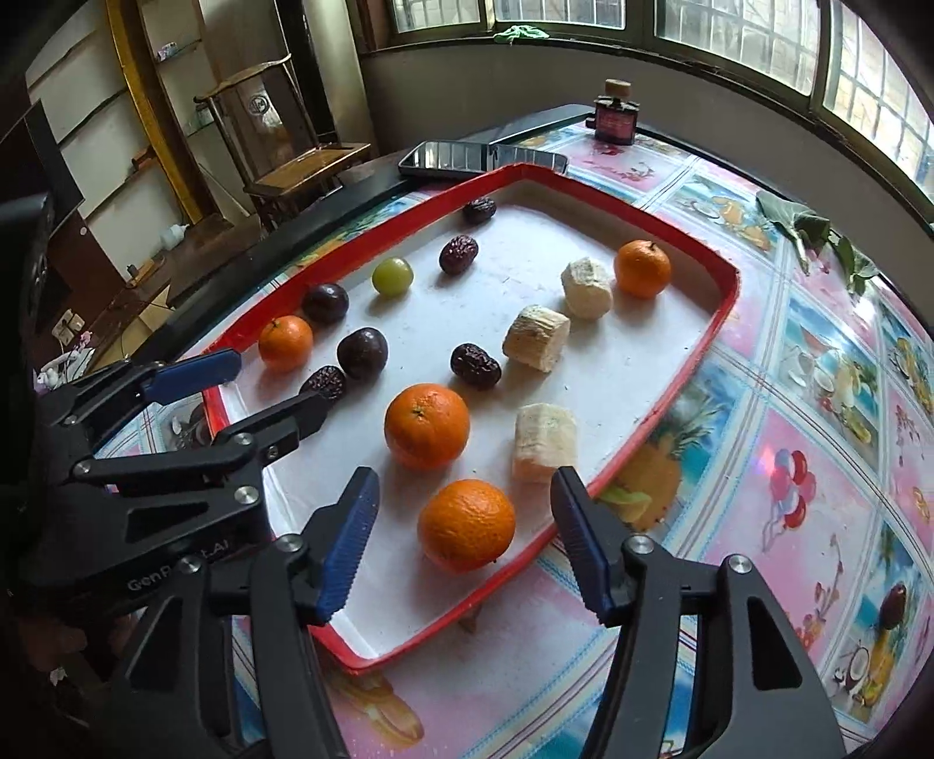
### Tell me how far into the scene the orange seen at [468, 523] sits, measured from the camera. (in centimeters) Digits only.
11.4

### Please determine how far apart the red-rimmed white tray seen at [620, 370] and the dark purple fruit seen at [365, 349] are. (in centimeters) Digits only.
13.3

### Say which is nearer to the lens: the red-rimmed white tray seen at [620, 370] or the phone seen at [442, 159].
red-rimmed white tray

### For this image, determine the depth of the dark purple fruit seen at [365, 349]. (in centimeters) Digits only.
17.6

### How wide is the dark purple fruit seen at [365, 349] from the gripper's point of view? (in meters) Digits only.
0.027

